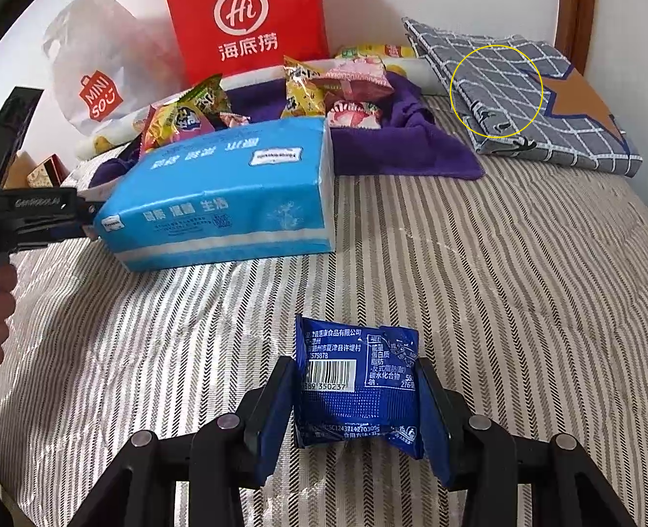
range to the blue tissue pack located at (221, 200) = 14.5 centimeters
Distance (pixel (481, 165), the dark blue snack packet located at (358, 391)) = 22.7 centimeters
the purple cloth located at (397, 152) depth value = 21.2 centimeters
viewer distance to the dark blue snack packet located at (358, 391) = 9.7 centimeters
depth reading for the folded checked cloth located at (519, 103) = 25.2 centimeters
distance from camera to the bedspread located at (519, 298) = 14.2 centimeters
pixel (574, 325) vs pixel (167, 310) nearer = Pixel (574, 325)
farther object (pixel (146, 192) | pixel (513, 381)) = Pixel (146, 192)
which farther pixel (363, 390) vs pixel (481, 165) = Pixel (481, 165)
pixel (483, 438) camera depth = 6.0 centimeters
